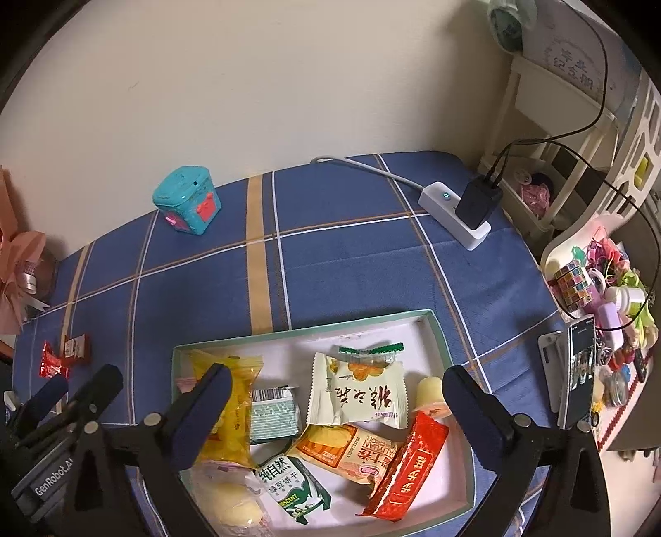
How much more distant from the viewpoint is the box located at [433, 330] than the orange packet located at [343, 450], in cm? 6.8
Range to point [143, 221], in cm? 38.2
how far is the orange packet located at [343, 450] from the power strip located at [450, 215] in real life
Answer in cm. 32.7
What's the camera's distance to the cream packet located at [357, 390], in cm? 21.1
